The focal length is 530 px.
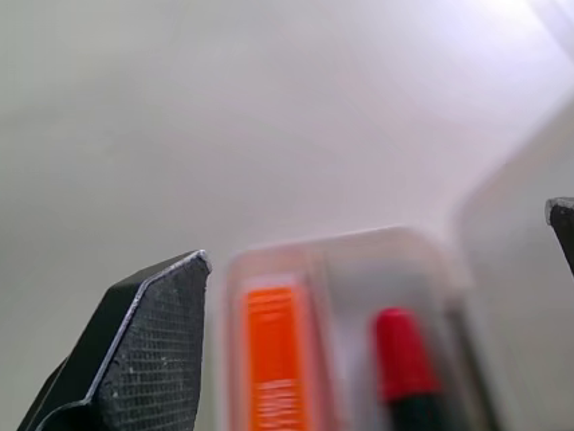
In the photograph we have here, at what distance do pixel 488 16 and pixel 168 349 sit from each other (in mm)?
303

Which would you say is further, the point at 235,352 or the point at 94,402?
the point at 235,352

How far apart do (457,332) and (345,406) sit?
0.046m

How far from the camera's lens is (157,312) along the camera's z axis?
0.263 ft

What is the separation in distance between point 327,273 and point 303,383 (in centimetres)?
4.2

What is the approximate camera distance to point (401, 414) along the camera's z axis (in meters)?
0.158

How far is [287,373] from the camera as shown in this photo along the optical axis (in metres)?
0.175

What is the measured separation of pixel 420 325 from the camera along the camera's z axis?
185 millimetres

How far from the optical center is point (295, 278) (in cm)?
19.5

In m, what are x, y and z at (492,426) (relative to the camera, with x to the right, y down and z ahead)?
(0.063, 0.065, 0.156)

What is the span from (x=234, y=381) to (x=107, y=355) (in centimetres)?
11.6

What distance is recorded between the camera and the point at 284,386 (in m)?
0.172

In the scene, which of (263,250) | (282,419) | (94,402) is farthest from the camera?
(263,250)

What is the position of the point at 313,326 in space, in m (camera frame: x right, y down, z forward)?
(0.009, 0.039, 0.185)

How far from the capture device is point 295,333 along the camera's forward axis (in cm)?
18.3

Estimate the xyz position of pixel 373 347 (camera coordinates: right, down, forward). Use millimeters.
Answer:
(30, 45, 181)

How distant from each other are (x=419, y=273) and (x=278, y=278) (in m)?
0.054

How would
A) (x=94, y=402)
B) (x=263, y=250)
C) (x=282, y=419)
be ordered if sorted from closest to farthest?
(x=94, y=402)
(x=282, y=419)
(x=263, y=250)

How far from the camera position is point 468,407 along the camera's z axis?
16.3cm

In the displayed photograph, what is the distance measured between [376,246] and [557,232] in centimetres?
11.0

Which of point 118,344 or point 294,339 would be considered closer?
point 118,344

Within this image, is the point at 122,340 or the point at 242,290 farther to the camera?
the point at 242,290

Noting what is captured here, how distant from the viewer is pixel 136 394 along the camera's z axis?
0.228ft
